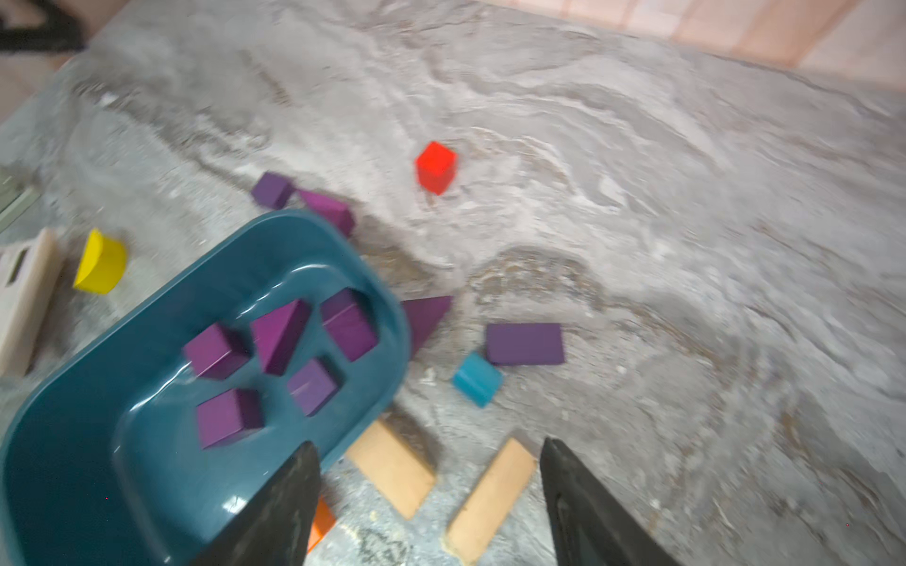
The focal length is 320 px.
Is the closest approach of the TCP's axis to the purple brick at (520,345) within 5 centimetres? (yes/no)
no
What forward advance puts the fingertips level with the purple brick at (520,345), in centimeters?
14.2
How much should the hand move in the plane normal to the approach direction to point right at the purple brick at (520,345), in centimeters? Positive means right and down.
[6.7, 6.9]
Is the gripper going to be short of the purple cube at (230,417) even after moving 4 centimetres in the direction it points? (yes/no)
yes
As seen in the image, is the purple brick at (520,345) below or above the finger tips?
above
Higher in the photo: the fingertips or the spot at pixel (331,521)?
the fingertips
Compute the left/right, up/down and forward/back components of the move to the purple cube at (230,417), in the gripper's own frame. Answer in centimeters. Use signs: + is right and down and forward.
[-14.7, 9.7, 9.8]
